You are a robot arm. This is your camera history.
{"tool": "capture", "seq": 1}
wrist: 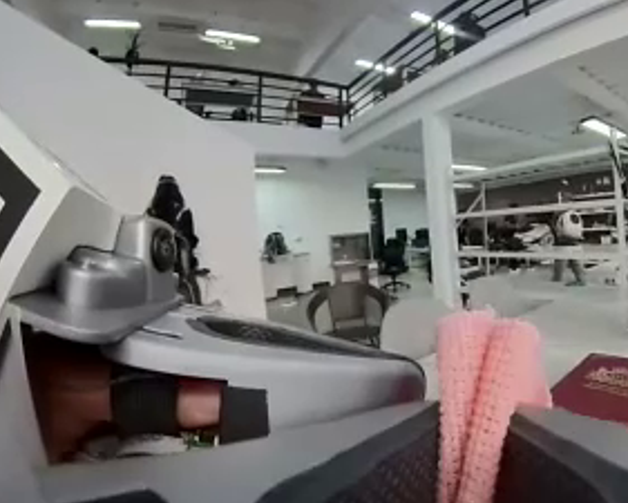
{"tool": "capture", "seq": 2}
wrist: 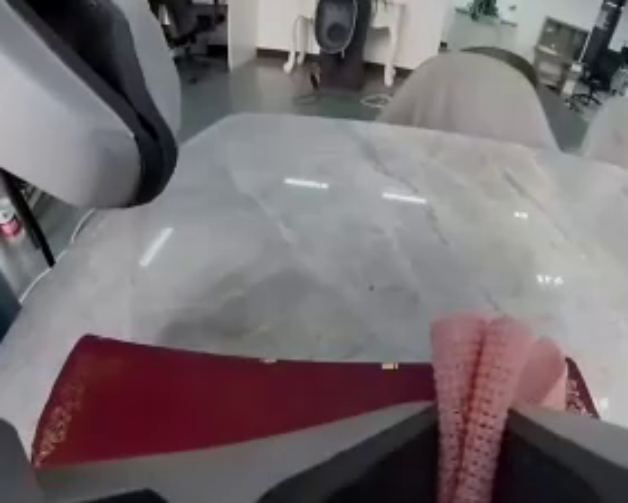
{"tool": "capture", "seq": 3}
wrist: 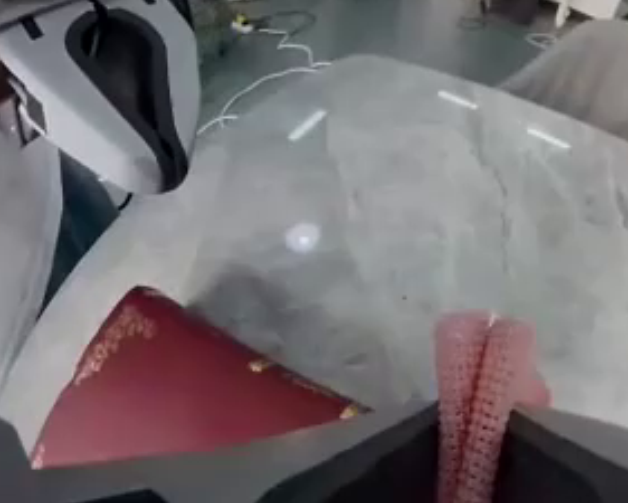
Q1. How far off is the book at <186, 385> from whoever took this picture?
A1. 17 cm.

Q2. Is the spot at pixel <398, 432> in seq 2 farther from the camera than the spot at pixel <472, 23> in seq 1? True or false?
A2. False.

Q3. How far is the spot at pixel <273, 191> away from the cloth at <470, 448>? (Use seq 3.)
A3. 24 cm.

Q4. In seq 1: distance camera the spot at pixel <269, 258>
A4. 591 cm.

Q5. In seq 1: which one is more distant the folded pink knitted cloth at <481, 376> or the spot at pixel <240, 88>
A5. The spot at pixel <240, 88>.

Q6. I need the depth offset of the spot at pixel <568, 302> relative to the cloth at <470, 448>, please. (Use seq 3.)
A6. 11 cm.

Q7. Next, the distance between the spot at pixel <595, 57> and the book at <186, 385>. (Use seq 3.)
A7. 67 cm.

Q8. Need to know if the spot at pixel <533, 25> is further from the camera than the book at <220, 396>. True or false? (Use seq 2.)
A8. True.

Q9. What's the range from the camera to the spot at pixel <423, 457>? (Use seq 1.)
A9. 8 cm.

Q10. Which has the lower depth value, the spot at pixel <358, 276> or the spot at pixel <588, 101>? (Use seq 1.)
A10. The spot at pixel <588, 101>.

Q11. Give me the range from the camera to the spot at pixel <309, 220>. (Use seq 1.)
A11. 604 cm.

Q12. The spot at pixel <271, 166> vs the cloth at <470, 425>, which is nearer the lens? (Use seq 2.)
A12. The cloth at <470, 425>.

